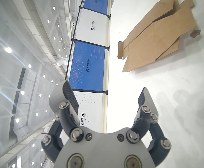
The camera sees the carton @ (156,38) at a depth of 12.8 cm.
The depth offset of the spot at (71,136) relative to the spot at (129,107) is -16.9 cm.
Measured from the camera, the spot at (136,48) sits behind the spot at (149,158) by 13.2 cm.
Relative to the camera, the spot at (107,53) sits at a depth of 257.5 cm.
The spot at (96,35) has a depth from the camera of 259.1 cm.
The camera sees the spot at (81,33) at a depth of 241.0 cm.
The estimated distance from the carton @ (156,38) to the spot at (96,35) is 296.1 cm.
